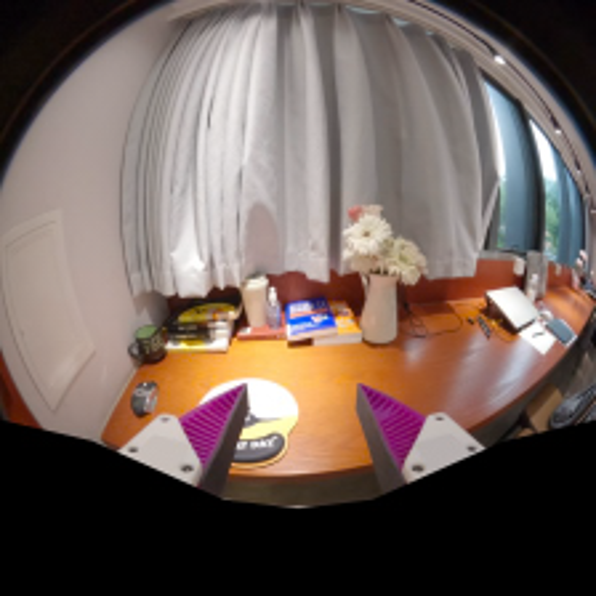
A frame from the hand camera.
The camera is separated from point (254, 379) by 22.4 in.
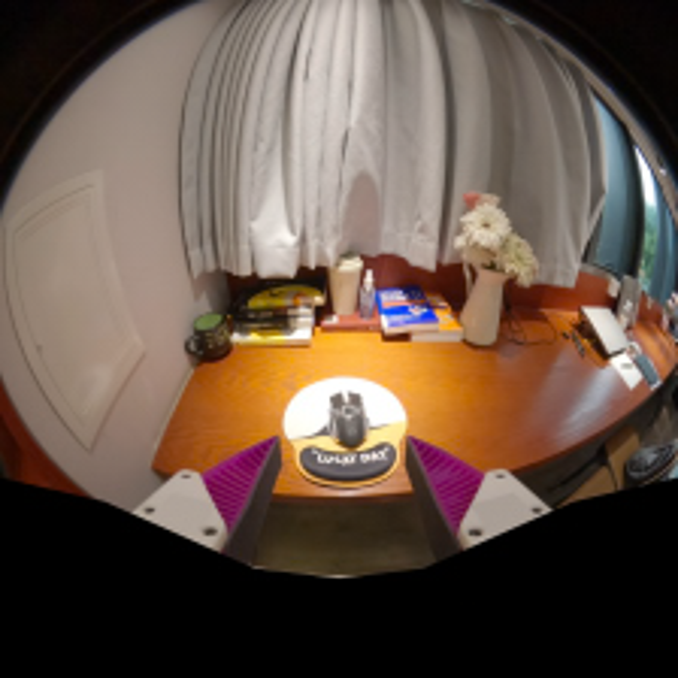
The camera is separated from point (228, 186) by 18.6 in.
